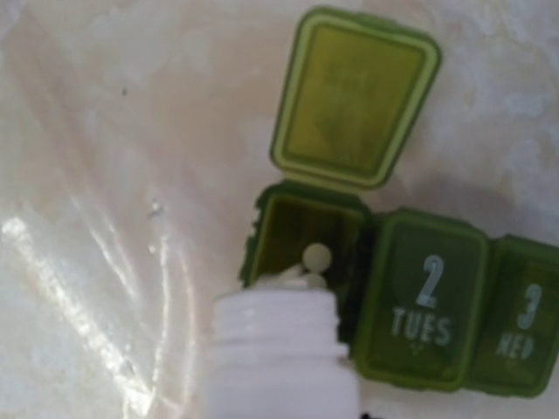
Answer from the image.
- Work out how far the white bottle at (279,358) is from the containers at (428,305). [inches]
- Going straight from the white bottle at (279,358) to the containers at (428,305) covers 1.6 in.
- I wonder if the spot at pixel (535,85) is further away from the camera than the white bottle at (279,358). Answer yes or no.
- Yes
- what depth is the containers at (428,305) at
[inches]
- The depth of the containers at (428,305) is 3.9 in.
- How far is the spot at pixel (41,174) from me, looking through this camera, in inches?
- The spot at pixel (41,174) is at a depth of 5.0 in.
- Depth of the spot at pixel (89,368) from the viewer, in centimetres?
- Along the camera's viewing axis, the spot at pixel (89,368) is 13.1 cm out.
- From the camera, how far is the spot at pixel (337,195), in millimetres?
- The camera is separated from the spot at pixel (337,195) by 107 mm.
